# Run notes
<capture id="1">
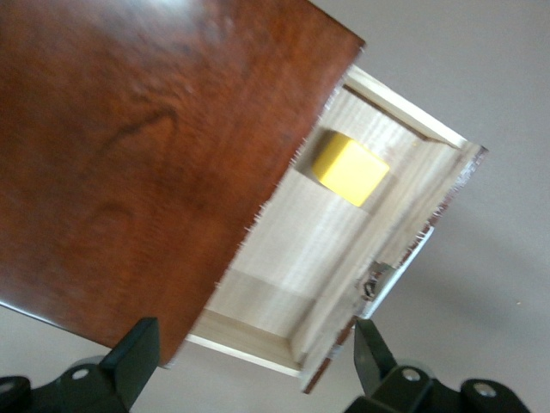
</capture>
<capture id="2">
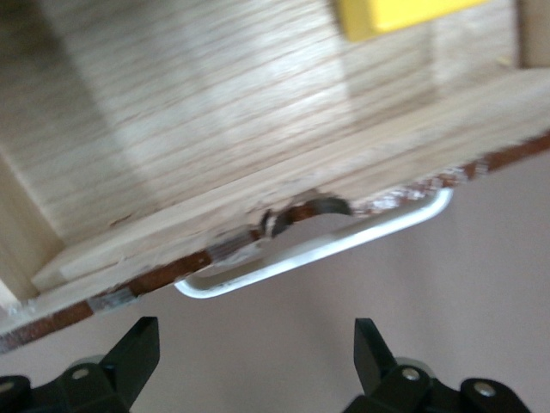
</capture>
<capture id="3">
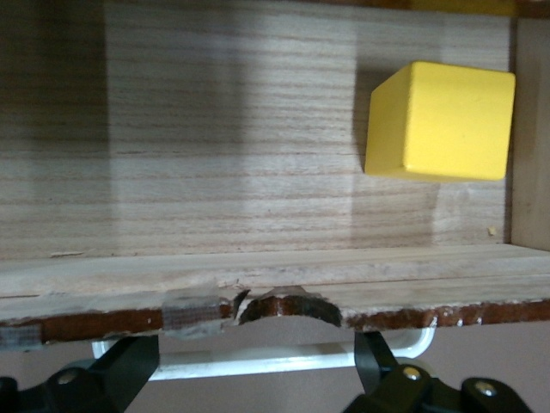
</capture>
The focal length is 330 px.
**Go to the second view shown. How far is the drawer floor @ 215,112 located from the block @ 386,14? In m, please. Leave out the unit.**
0.099

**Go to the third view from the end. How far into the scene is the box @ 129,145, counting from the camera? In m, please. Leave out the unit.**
0.254

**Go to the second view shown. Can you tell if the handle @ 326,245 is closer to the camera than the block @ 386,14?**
Nope.

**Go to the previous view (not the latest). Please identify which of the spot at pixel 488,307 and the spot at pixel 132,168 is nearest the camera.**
spot at pixel 132,168

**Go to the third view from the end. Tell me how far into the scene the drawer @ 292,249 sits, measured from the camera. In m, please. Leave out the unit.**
0.392

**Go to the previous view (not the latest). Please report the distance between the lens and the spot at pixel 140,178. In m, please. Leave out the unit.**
0.196

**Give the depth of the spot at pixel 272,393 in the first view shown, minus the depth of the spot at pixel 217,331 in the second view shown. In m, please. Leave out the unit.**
0.254

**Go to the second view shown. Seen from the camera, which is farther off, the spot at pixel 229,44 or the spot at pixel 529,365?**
spot at pixel 529,365

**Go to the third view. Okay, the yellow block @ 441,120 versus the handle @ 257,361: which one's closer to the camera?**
yellow block

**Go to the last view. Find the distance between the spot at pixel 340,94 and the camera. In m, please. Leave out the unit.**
0.185

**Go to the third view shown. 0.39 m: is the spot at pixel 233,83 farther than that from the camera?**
Nope.

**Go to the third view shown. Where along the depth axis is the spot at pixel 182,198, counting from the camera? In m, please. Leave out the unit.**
0.178

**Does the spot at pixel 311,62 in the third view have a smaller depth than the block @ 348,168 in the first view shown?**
Yep.

